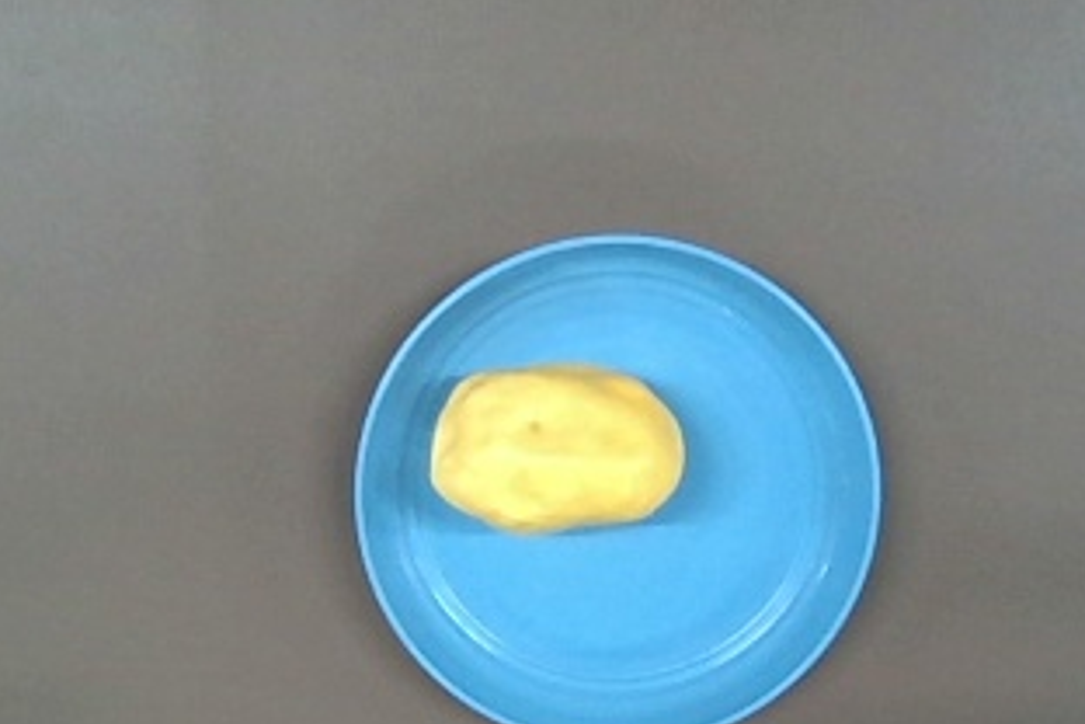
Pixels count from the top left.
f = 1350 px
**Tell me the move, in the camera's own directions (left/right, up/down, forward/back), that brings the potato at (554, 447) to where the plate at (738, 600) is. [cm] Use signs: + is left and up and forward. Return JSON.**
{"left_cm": -7.5, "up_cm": -5.7, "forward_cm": 6.6}

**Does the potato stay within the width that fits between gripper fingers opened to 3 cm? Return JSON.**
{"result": false}

